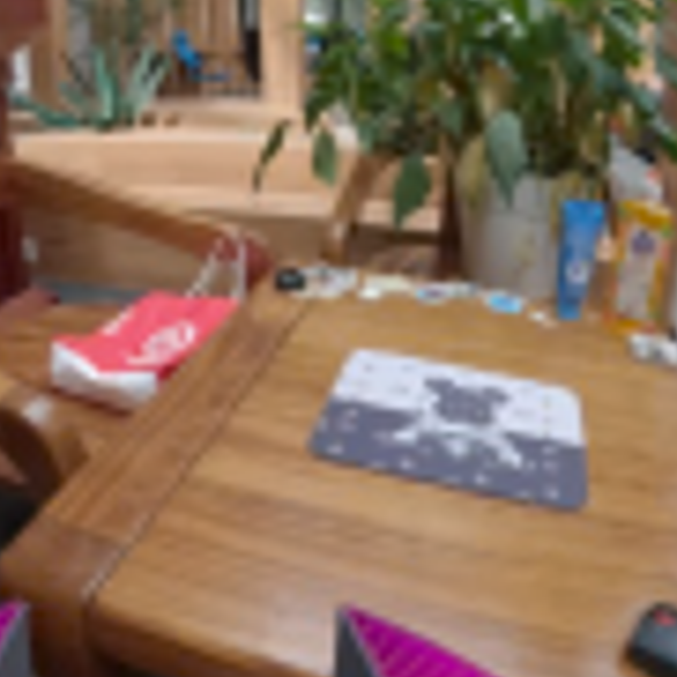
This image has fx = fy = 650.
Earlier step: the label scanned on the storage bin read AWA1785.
### The patterned mouse mat at (457, 427) vs the point at (591, 650): how much deeper into the scene is the first? Tell me briefly.
Roughly 226 millimetres farther from the camera.

### What is the distance between the wooden table at (316, 554) and the point at (591, 650), measured point to point? Tell me briefly.
~213 millimetres

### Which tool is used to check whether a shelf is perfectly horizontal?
A spirit level

### Checking: how far is the wooden table at (316, 554) from my camera right now? Tell me briefly.
Close to 448 millimetres.

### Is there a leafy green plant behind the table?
Yes, a leafy green plant stands behind the table.

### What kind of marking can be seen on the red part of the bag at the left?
It has white lettering or a white logo on it.

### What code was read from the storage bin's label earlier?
AWA1785

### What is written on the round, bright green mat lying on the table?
The mat is not round or green; it is a rectangular grey and white mat with a dark figure on it.

